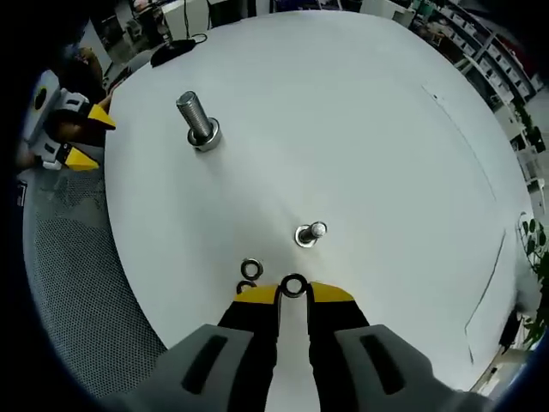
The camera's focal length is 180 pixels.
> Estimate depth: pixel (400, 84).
Approximately 223 millimetres.
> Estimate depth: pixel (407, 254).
Approximately 155 millimetres.
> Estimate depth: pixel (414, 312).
Approximately 138 millimetres.
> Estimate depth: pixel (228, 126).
Approximately 185 millimetres.
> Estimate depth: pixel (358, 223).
Approximately 162 millimetres.
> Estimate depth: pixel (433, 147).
Approximately 191 millimetres.
